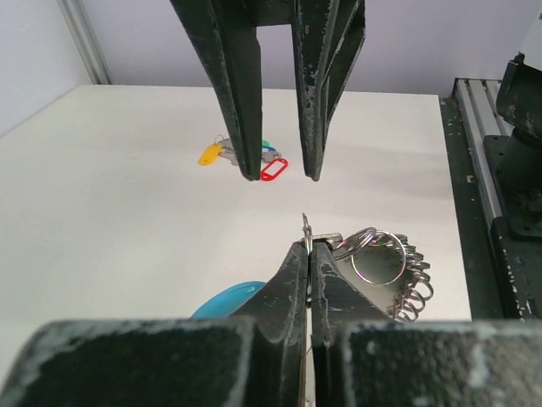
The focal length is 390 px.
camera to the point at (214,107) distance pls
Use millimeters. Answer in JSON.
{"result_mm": 685}
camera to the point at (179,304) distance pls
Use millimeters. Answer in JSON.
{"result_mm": 369}
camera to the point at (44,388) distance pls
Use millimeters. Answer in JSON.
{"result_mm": 32}
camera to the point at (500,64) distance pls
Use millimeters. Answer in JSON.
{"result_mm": 640}
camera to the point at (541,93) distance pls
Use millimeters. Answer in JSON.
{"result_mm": 332}
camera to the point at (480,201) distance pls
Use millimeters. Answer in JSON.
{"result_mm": 436}
